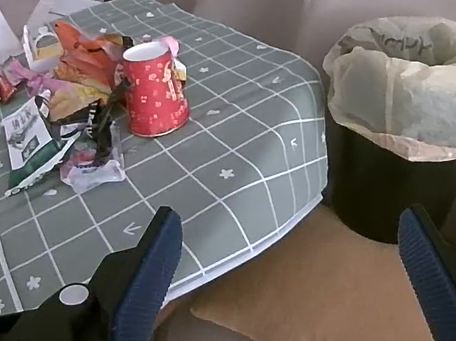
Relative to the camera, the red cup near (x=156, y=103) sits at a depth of 405 mm.
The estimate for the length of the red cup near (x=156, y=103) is 97 mm.
